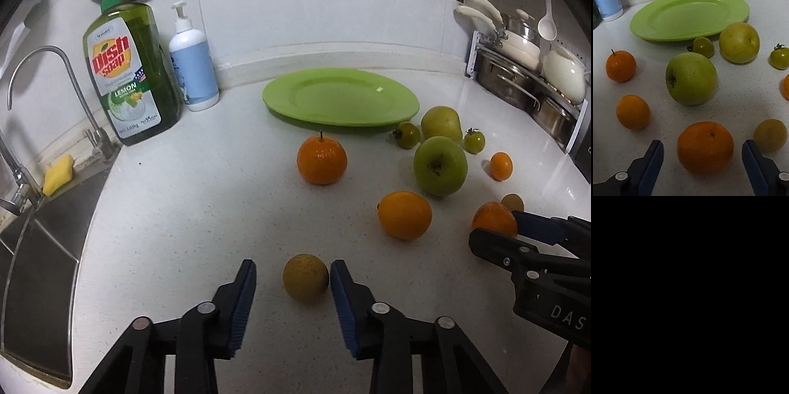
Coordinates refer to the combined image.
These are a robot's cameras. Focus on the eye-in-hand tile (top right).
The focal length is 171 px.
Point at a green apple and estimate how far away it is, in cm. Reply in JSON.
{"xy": [691, 82], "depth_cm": 14.4}
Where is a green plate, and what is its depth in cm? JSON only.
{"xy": [689, 16], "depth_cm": 29.2}
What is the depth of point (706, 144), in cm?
11.1
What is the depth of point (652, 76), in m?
0.21
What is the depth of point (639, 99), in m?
0.15
